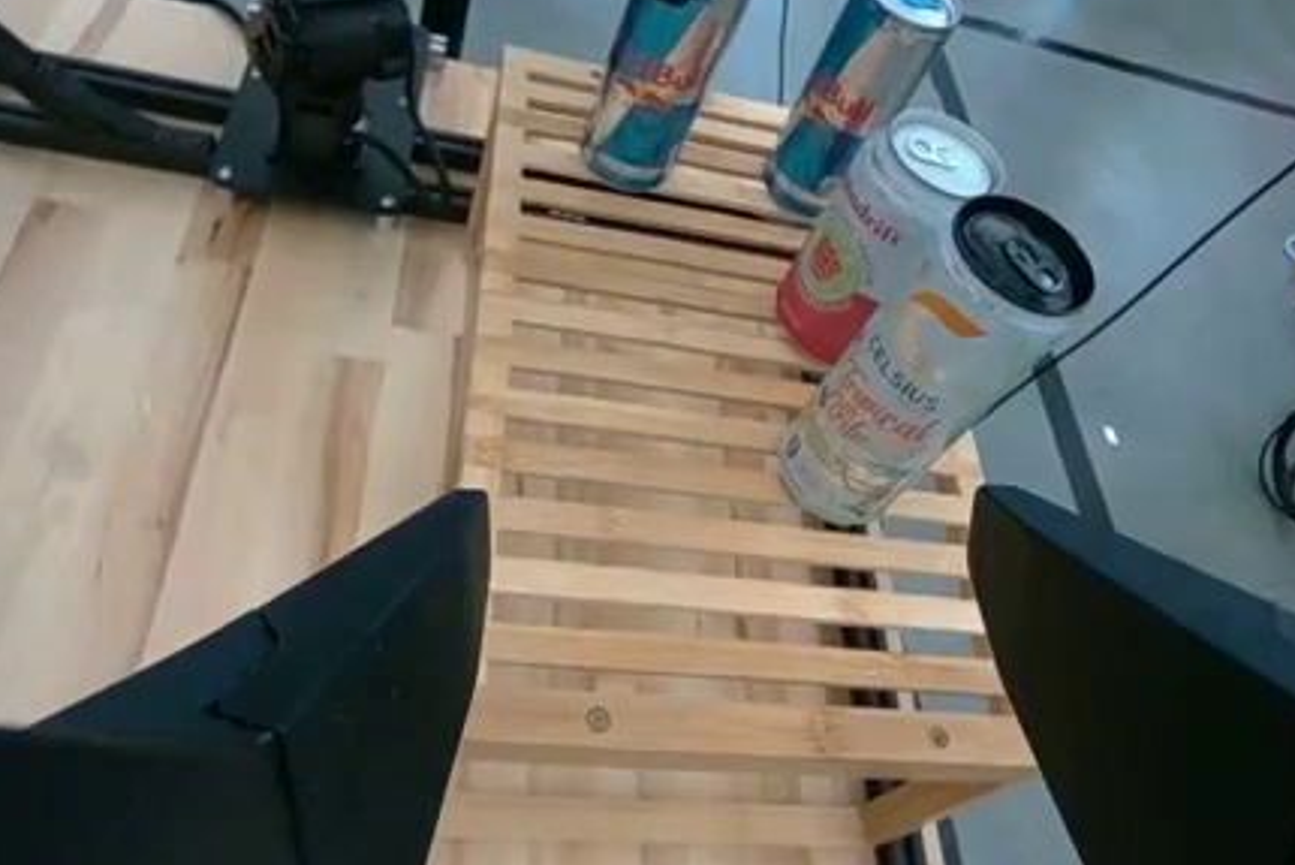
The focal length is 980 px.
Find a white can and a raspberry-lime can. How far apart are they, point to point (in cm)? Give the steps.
White can: pixel (953, 339), depth: about 33.8 cm
Raspberry-lime can: pixel (929, 167), depth: about 41.8 cm
Gap in the image plane: about 7.6 cm
Depth gap = 41.8 - 33.8 = 8.0 cm
Straight-line distance = sqrt(gap in the image plane^2 + depth gap^2) = sqrt(7.6^2 + 8.0^2) = 11.0 cm
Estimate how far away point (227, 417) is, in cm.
56.7
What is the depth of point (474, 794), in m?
0.481
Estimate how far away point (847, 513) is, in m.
0.426
